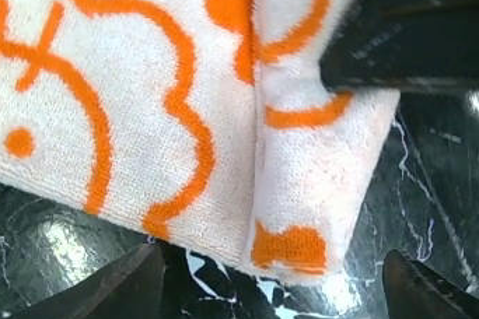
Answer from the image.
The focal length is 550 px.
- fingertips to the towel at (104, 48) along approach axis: 8.6 centimetres
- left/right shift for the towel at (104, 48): left 6.2 centimetres
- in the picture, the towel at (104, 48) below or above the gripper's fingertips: above
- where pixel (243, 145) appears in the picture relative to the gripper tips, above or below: above
